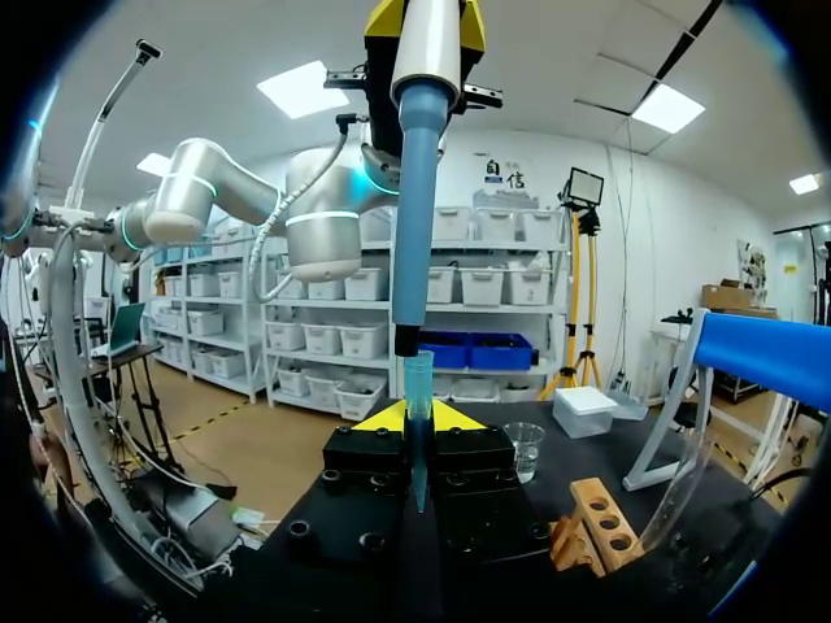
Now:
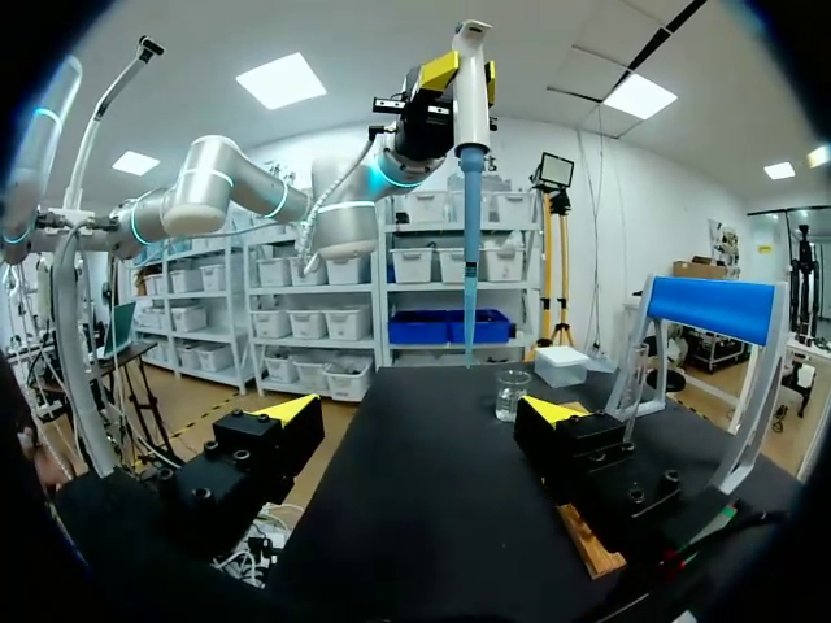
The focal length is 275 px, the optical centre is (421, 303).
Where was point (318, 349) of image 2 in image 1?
[332, 365]
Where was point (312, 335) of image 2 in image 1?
[326, 350]
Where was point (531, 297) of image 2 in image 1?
[557, 323]
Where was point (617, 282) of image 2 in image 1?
[645, 306]
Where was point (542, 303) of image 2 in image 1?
[567, 328]
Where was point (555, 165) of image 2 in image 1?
[584, 181]
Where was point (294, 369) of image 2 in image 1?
[305, 383]
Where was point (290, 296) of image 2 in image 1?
[307, 309]
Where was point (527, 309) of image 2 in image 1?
[552, 335]
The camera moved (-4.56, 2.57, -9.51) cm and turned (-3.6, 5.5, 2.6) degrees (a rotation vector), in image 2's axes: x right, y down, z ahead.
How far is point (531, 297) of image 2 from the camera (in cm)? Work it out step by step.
Match in image 1: (557, 323)
Lens distortion: too large to triangulate
Depth ≈ 229.7 cm
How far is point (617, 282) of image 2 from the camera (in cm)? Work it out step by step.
Match in image 1: (645, 306)
Lens distortion: too large to triangulate
Depth ≈ 231.9 cm
